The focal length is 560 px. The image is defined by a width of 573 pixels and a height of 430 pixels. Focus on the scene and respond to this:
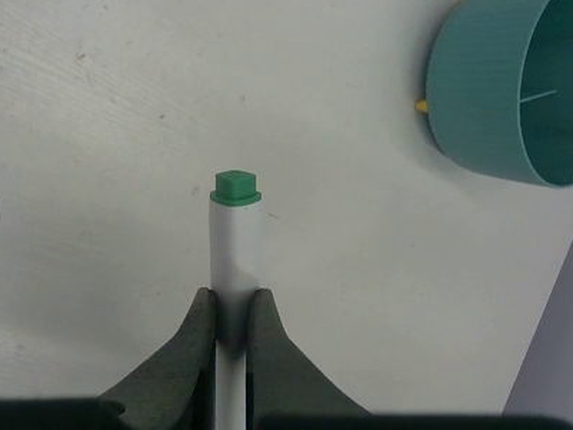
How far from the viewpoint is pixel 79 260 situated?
0.31 m

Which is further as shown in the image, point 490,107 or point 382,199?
point 382,199

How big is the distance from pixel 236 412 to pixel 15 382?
20.8 centimetres

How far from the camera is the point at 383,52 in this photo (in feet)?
1.36

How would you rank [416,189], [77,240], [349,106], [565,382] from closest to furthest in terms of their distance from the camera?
1. [77,240]
2. [349,106]
3. [416,189]
4. [565,382]

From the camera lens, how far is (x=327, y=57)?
385mm

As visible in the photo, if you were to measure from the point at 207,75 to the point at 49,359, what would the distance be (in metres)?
0.19

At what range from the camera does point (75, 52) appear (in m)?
0.29

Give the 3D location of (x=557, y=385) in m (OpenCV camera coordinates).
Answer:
(0.306, 0.192, 0.629)

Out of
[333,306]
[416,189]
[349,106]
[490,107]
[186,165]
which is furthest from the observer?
[416,189]

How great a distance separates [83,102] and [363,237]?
23.4 centimetres

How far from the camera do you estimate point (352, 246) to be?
0.43m

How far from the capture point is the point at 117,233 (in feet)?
1.05

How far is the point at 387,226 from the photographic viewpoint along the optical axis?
1.479 feet

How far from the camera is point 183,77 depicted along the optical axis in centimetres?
32.7

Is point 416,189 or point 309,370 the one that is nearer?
point 309,370

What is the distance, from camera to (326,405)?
0.08 metres

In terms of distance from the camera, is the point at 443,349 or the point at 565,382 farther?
the point at 565,382

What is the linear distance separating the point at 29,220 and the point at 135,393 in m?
0.24

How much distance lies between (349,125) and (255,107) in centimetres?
8.2

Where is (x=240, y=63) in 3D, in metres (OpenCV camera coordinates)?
(-0.029, -0.093, 0.347)

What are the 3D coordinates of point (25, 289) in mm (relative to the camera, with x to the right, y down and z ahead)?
(-143, 40, 295)
